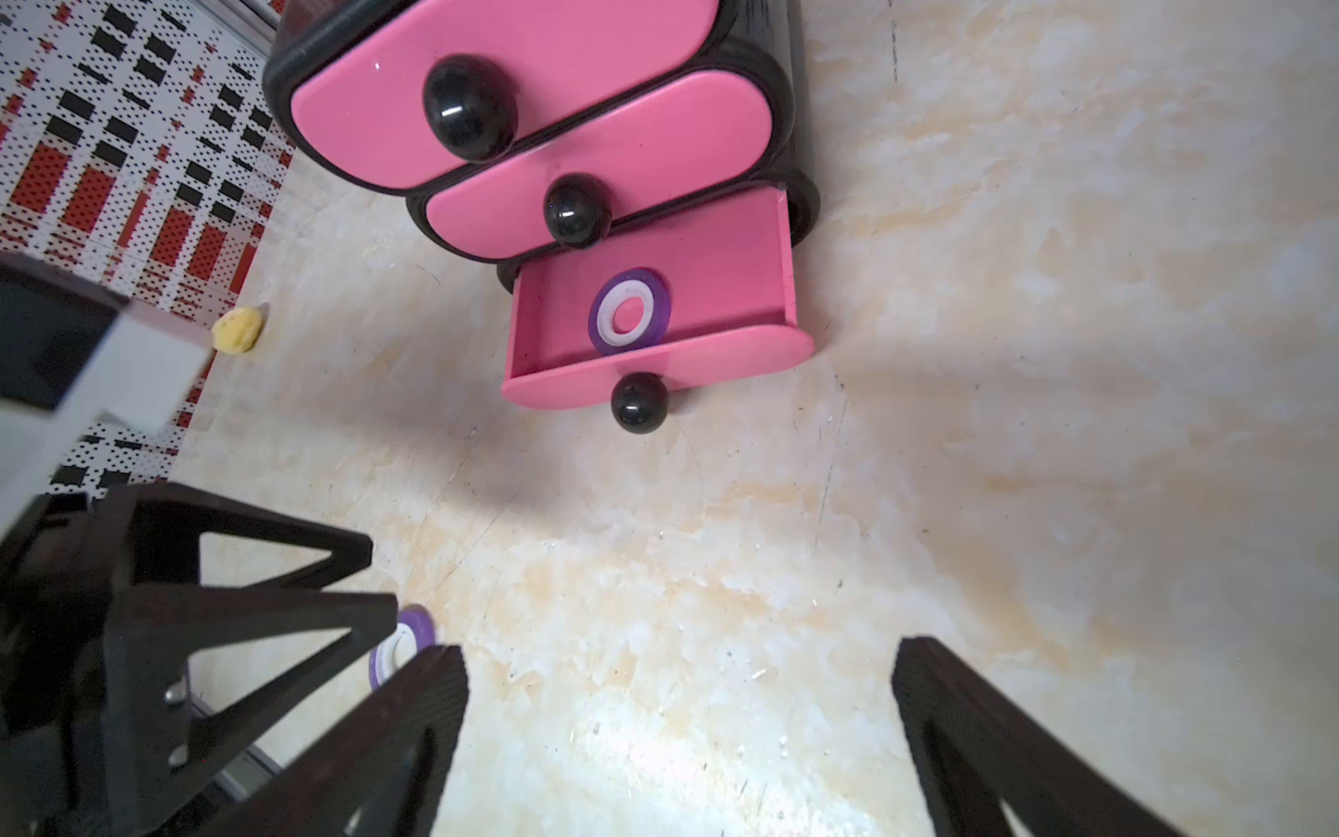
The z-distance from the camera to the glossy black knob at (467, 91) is 15.8 cm.
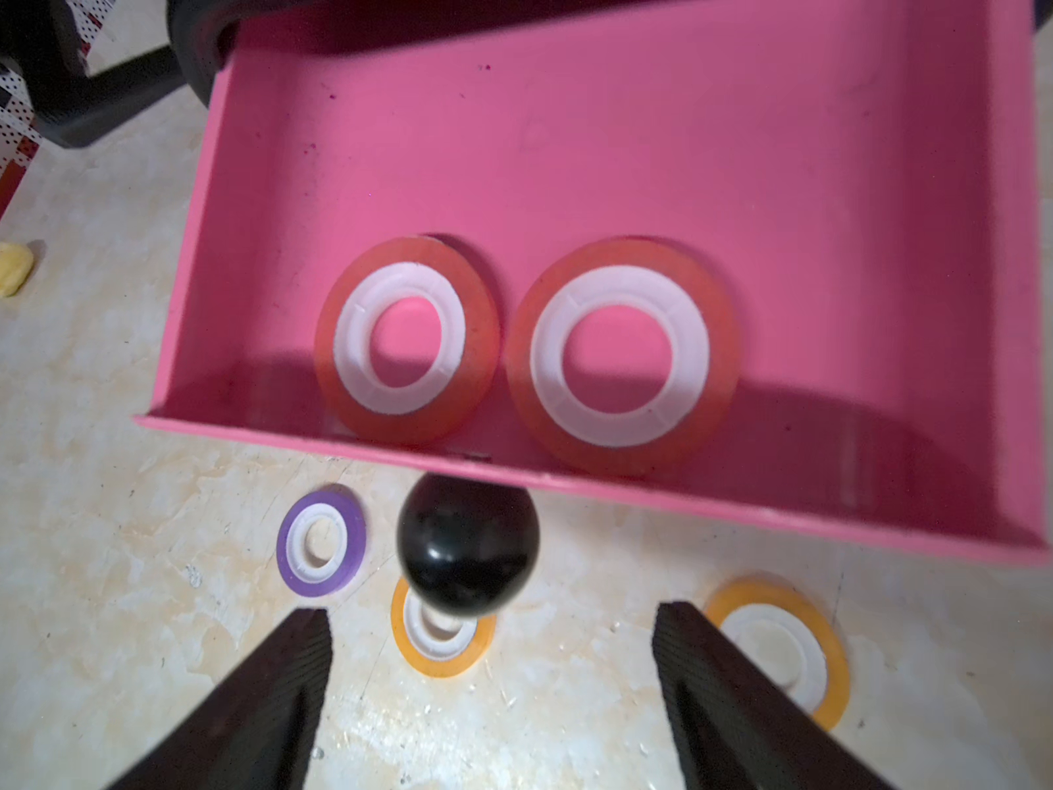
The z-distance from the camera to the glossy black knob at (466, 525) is 8.9 cm.
